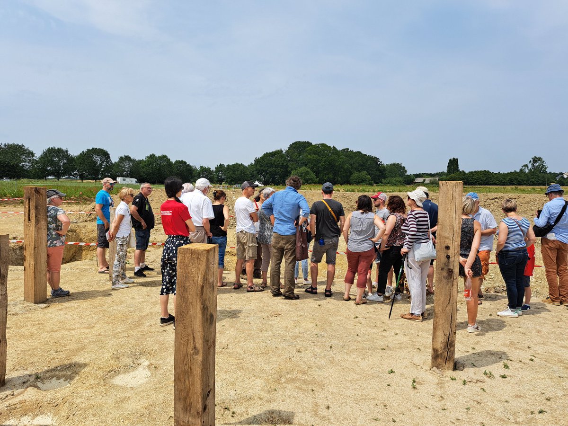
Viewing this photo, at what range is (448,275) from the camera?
13.3 feet

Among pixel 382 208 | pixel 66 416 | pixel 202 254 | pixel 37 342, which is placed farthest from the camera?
pixel 382 208

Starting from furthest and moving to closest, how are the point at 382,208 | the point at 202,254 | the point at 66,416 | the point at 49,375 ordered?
the point at 382,208 → the point at 49,375 → the point at 66,416 → the point at 202,254

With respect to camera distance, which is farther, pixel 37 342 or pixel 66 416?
pixel 37 342

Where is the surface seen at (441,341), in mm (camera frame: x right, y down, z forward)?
(1740, 1426, 4094)

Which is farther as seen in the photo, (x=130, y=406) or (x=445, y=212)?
(x=445, y=212)

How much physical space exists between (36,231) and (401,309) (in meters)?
5.93

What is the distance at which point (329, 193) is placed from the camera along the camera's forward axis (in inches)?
262

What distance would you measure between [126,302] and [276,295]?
2498mm

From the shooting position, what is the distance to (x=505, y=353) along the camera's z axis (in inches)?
181

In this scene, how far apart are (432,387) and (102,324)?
13.8 ft

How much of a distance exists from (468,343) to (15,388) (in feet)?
17.0

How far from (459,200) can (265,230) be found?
3886 mm

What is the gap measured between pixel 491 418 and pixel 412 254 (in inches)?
101

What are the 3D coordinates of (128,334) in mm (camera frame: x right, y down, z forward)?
(-2002, 1565, 4754)

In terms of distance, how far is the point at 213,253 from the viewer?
2.54 meters

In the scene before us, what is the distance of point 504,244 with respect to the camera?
18.5 ft

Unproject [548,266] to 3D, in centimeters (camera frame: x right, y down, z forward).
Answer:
(463, 93, 648)

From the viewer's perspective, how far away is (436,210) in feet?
21.8

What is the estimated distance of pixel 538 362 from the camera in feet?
14.3

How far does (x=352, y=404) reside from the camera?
3.43m

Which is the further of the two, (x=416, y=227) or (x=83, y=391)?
(x=416, y=227)

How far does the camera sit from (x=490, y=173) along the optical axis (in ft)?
171
